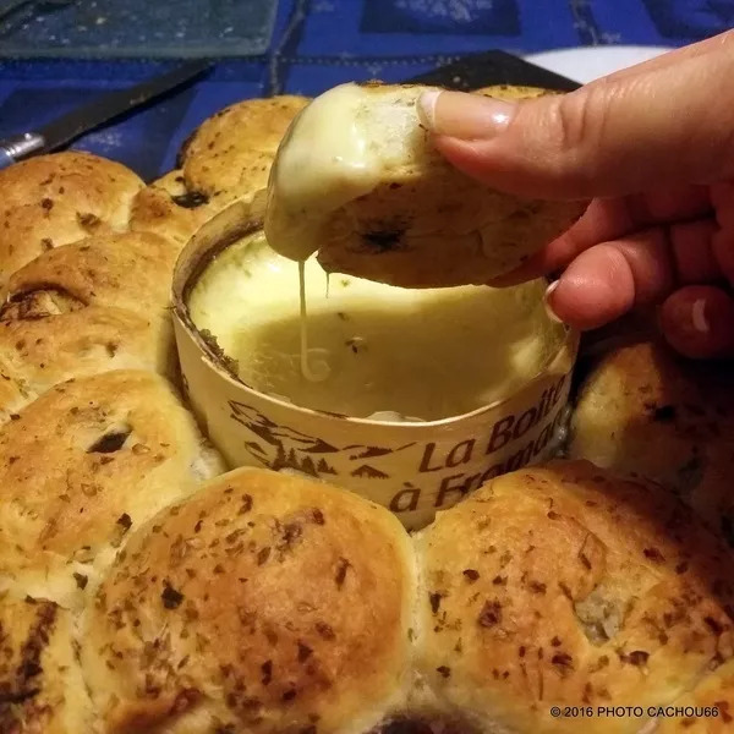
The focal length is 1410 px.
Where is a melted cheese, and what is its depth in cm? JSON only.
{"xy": [372, 338], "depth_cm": 36.5}
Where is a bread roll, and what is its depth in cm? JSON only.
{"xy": [253, 613], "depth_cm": 29.9}
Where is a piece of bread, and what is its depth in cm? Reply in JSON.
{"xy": [395, 196], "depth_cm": 30.7}
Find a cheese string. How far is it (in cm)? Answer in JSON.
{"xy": [306, 352], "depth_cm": 35.5}
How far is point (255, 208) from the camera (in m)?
0.374
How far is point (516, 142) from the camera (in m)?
0.295
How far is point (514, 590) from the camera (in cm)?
30.5
